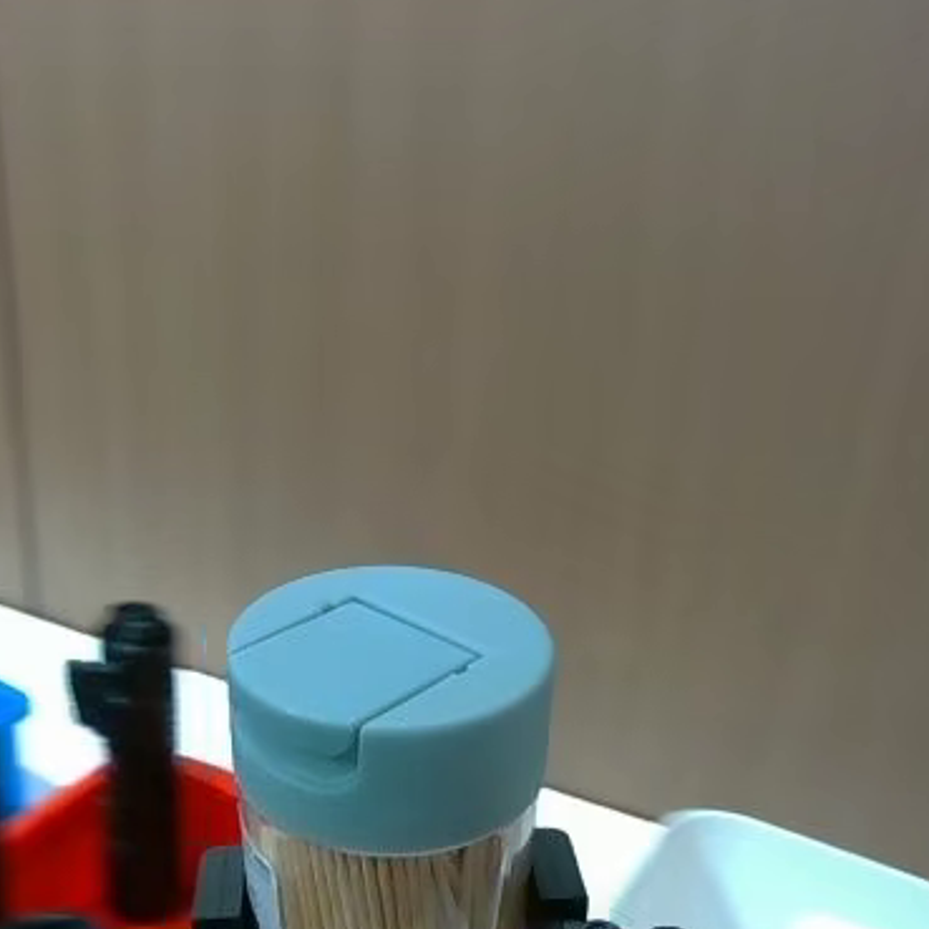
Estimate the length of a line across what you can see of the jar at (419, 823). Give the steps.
True span ≈ 3.9 cm
Opposite edges: (244, 831), (533, 818)
Span in the image = sqrt((533 - 244)^2 + (831 - 818)^2) = 289 px
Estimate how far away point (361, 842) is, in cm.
12.2
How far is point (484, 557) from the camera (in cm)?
59.0
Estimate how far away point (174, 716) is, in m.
0.455
